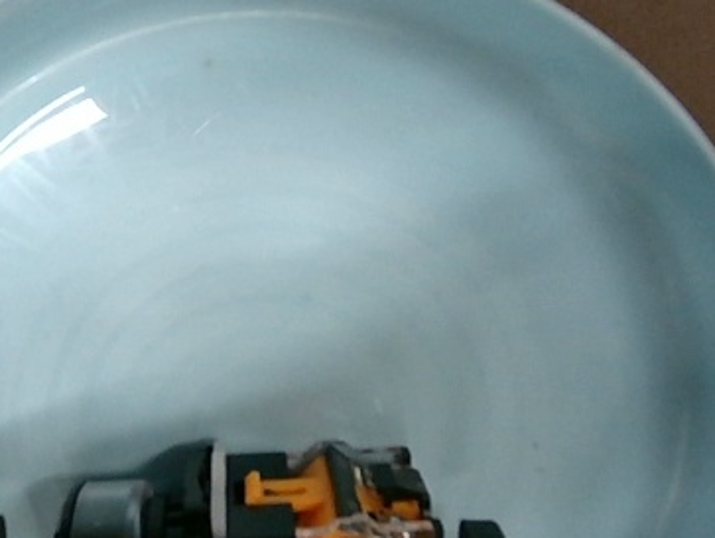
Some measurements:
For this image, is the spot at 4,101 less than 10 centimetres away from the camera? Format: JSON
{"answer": false}
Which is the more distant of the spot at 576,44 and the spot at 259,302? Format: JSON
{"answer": "spot at 259,302"}
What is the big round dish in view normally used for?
holding or serving food
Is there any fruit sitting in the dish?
No, there is no fruit in the dish.
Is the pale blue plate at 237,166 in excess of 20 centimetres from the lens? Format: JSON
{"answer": false}
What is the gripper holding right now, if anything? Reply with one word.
unclear
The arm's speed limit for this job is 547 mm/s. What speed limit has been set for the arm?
547 mm/s
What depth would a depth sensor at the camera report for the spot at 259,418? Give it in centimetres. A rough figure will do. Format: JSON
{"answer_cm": 15}
